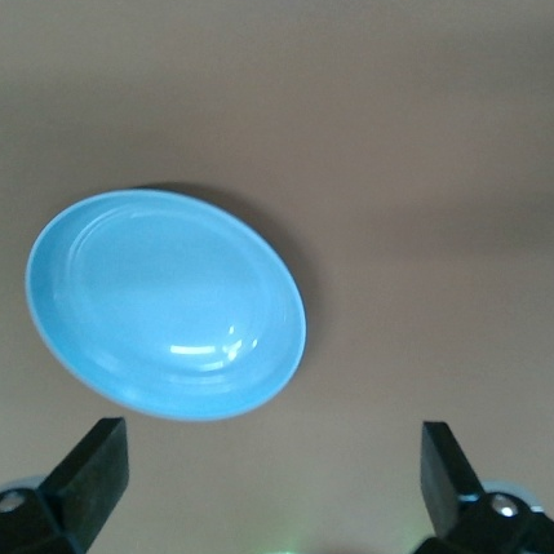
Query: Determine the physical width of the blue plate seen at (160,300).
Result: Around 20.1 centimeters across.
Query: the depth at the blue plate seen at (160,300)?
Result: About 37.1 centimeters.
